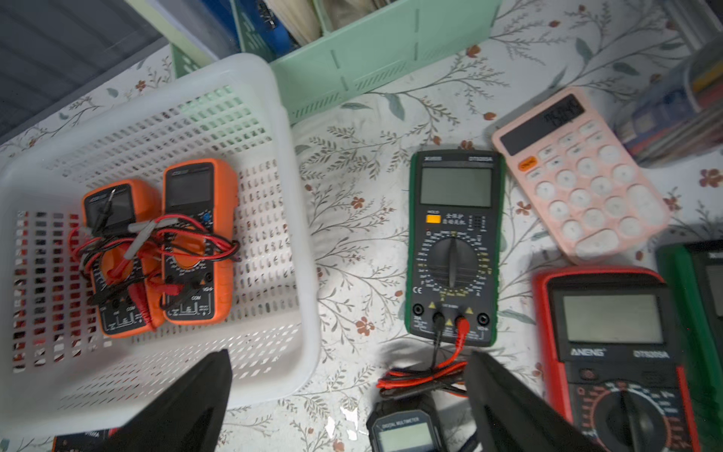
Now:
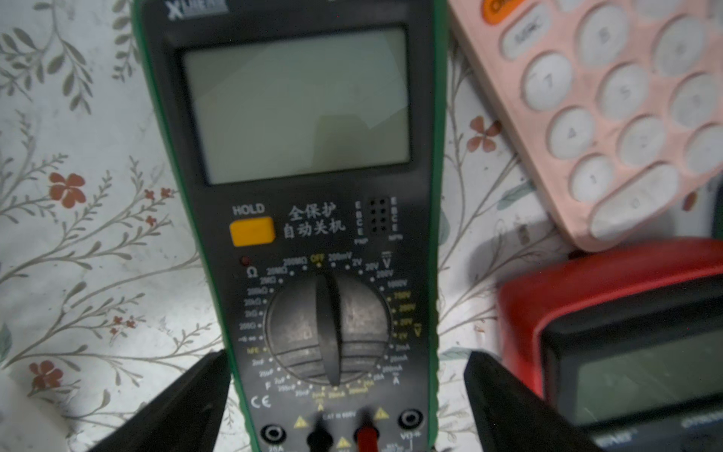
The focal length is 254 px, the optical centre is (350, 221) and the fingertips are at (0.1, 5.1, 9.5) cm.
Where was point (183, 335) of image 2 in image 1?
[377, 269]
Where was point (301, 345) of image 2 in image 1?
[444, 264]
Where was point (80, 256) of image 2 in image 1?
[351, 226]
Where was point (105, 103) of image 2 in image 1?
[381, 178]
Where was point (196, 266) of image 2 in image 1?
[393, 239]
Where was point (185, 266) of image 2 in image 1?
[389, 238]
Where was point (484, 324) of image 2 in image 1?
[525, 299]
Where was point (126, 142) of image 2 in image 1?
[383, 190]
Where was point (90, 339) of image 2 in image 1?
[339, 261]
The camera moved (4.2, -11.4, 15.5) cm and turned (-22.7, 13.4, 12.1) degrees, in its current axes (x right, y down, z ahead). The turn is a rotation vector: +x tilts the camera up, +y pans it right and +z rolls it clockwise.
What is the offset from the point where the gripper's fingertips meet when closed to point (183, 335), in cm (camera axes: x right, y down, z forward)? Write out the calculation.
Match in image 1: (377, 269)
Lens distortion: small
With the camera's turn undone = (377, 269) rotated by (22.7, -13.4, -12.1) degrees = (316, 167)
Parallax in y = 167 − 335 = -168 px
Pixels from centre = 167 − 221 = -54 px
Depth = (focal length × move down − pixels from centre × move ahead) / parallax = (254 × (-11.4) − (-54) × 15.5) / (-168) = (-2895.6 − (-837)) / (-168) = -2058.6 / (-168) = 12.3 cm
Right of the camera ≈ -8.1 cm
Down from the camera ≈ 5.2 cm
From the fingertips = (right, down, depth) − fingertips = (-8.1, 5.2, 12.3) − (0.1, 5.1, 9.5) = (-8.2, 0.1, 2.8) cm
Between the fingers? no
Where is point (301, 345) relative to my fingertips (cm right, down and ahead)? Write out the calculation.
Match in image 1: (444, 264)
Lens distortion: small
With the camera's turn undone = (444, 264) rotated by (22.7, -13.4, -12.1) degrees = (378, 149)
Parallax in y = 149 − 345 = -196 px
Pixels from centre = 149 − 221 = -72 px
Depth = (focal length × move down − pixels from centre × move ahead) / parallax = (254 × (-11.4) − (-72) × 15.5) / (-196) = (-2895.6 − (-1116)) / (-196) = -1779.6 / (-196) = 9.1 cm
Right of the camera ≈ -1.7 cm
Down from the camera ≈ 4.1 cm
From the fingertips = (right, down, depth) − fingertips = (-1.7, 4.1, 9.1) − (0.1, 5.1, 9.5) = (-1.8, -1.0, -0.4) cm
Between the fingers? maybe
